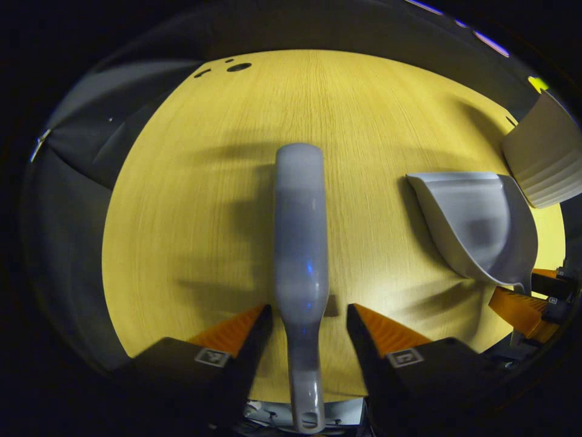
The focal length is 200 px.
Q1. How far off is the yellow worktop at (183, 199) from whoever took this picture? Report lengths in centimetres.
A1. 20 cm

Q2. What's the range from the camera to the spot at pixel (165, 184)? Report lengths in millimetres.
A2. 205 mm

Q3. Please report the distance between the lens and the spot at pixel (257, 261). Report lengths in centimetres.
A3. 17 cm

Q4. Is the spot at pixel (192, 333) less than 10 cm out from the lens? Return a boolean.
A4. false

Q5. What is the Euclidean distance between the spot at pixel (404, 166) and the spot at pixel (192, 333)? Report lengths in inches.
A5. 13 in

